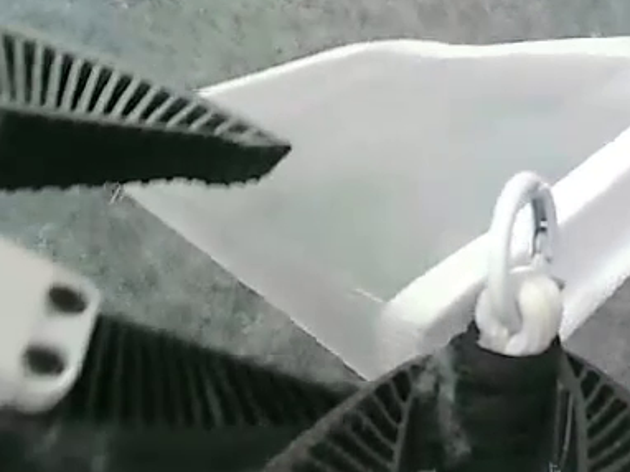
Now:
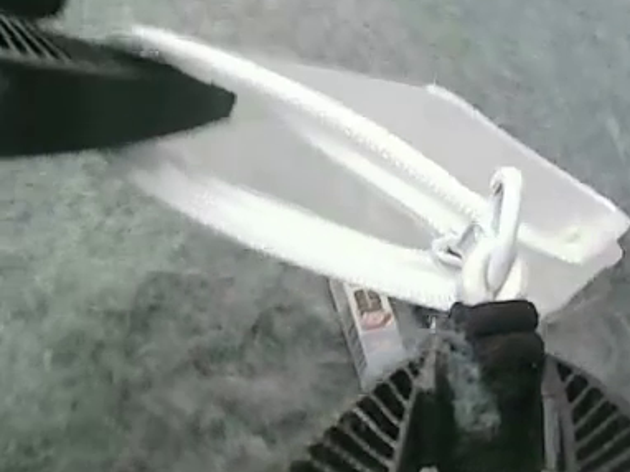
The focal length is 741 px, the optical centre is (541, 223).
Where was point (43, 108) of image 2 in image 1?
moved
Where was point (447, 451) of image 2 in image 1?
on the gripper
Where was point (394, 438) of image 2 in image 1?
on the gripper
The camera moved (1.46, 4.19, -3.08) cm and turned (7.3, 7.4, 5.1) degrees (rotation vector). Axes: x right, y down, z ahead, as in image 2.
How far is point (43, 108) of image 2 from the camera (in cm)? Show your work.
Same point in image 1: it moved, so can't triangulate
Depth by eye ≈ 15.1 cm
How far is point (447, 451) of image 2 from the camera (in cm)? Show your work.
Same point in image 1: it moves with the camera, so can't triangulate
Depth by eye ≈ 12.1 cm
